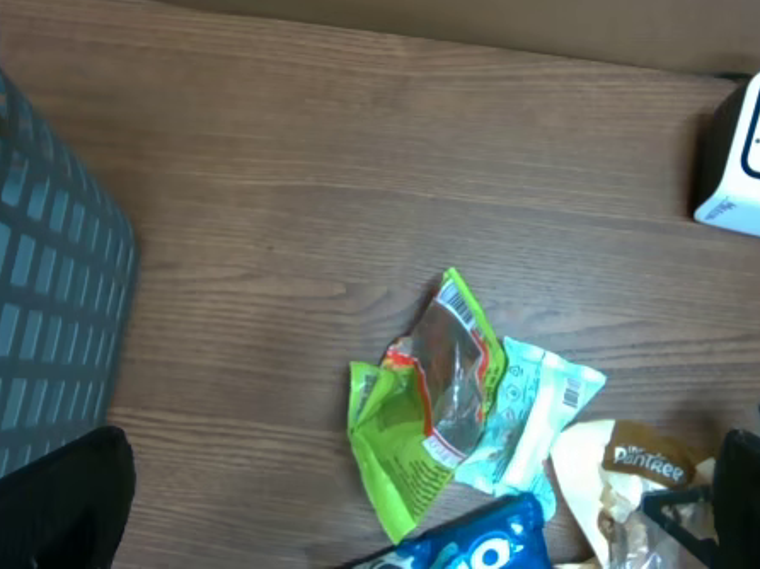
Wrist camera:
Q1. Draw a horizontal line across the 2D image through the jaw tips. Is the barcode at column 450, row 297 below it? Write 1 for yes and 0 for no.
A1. 0.

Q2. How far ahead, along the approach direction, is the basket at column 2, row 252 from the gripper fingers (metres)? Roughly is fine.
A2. I'd say 0.17 m.

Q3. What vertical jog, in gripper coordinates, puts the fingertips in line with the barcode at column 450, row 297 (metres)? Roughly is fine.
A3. Move 0.14 m down.

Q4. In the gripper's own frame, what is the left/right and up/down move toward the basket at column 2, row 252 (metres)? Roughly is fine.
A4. Shift 0.20 m left and 0.04 m down.

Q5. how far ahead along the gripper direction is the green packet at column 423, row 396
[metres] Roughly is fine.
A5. The green packet at column 423, row 396 is 0.26 m ahead.

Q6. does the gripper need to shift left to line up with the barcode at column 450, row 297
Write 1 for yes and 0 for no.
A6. 0

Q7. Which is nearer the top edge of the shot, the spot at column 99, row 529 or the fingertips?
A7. The fingertips are closer to the top edge than the spot at column 99, row 529.

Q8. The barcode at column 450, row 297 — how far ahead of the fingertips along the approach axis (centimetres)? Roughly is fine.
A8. 31 cm in the pointing direction.

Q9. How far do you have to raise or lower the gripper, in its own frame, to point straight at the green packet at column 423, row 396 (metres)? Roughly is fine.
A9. Move 0.20 m down.

